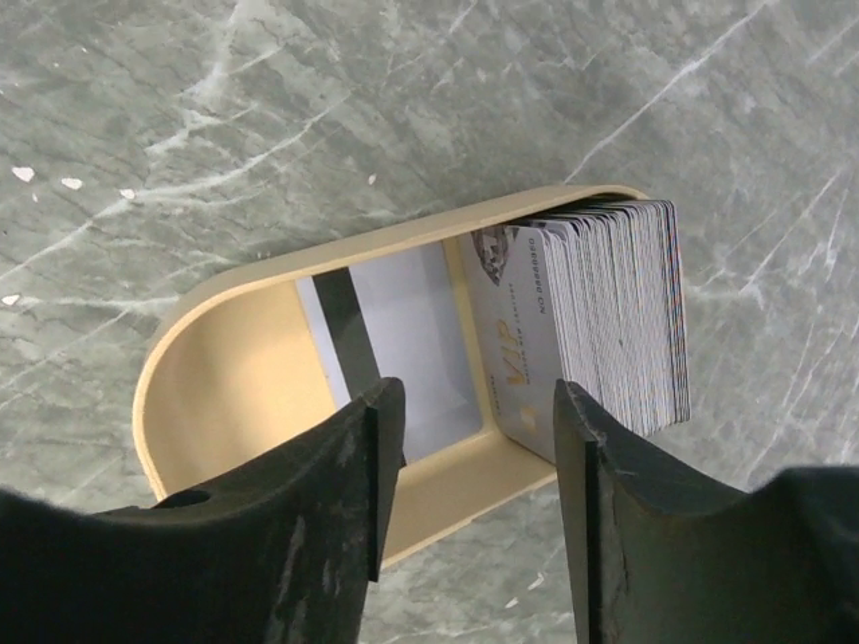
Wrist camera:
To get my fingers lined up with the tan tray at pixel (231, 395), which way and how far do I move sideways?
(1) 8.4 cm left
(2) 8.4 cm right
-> (1) 8.4 cm left
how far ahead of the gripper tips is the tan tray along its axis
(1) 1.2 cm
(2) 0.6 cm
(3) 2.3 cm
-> (3) 2.3 cm
